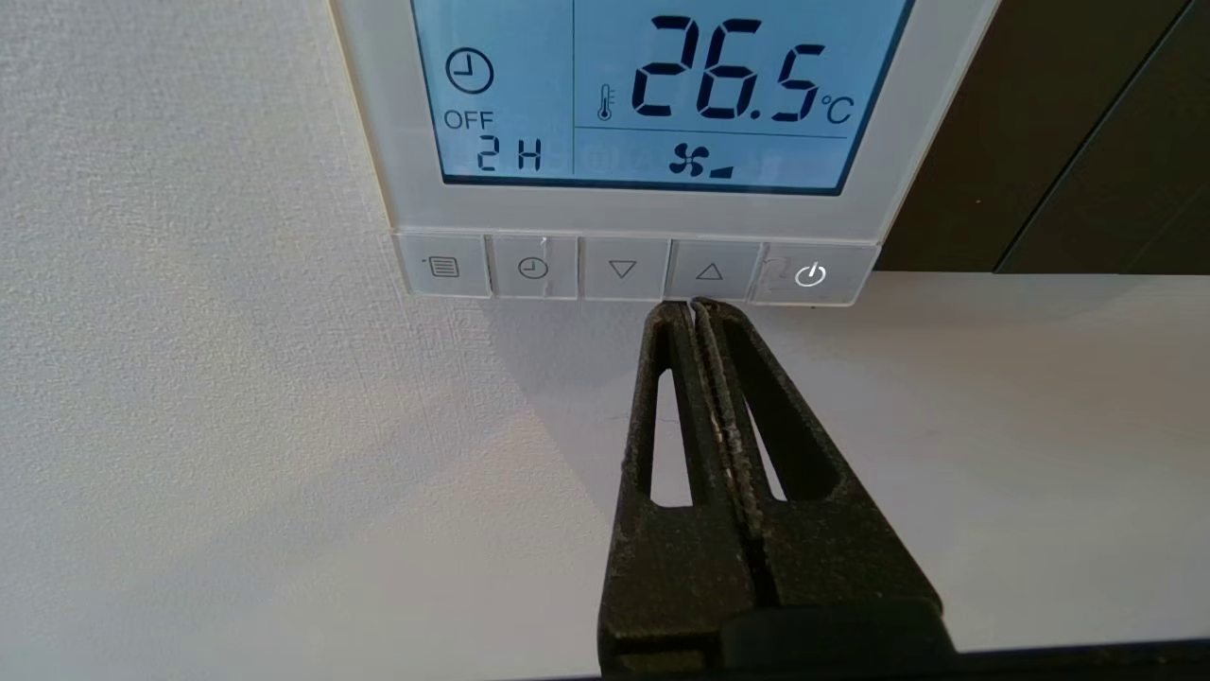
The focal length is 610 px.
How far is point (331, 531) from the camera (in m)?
0.21
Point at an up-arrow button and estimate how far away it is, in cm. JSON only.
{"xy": [708, 272], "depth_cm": 11.1}
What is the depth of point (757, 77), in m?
0.09
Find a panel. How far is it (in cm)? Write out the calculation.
Pixel: (652, 219)
Endpoints: (371, 153), (926, 153)
Span in pixels = 926 - 371 = 555 px
True span ≈ 8.6 cm
Depth = focal length × true span / span in pixels = 610 × 8.6 / 555 = 9.5 cm
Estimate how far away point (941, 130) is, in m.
0.10
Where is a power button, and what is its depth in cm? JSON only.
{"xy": [812, 275], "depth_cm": 11.2}
